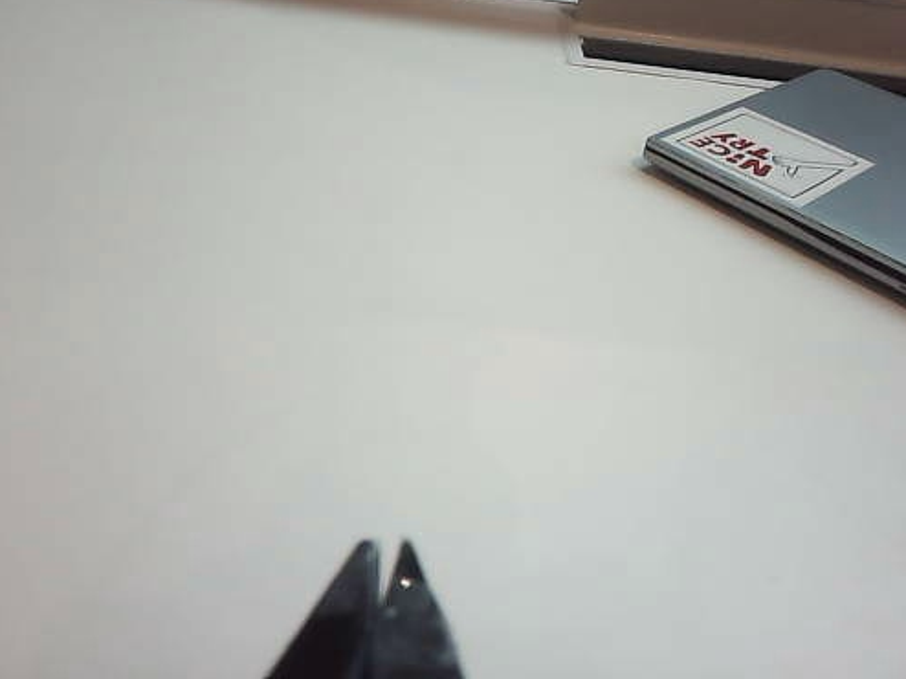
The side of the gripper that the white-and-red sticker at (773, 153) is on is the right.
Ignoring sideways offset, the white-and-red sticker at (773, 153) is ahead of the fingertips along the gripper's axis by 38.8cm.
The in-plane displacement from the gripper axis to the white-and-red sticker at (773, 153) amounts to 18.4cm to the right and 11.2cm down.
